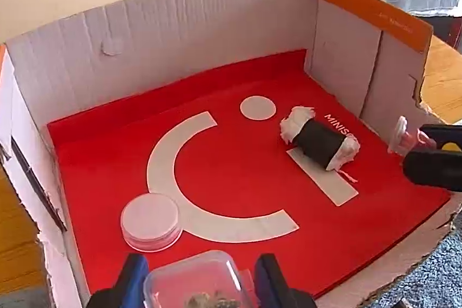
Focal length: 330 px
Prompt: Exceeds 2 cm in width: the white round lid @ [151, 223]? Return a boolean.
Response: true

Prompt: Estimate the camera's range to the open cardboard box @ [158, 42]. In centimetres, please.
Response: roughly 24.8 cm

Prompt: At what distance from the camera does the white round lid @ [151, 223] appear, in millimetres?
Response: roughly 202 mm

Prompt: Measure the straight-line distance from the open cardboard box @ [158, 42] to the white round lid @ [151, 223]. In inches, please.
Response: roughly 5.6 in

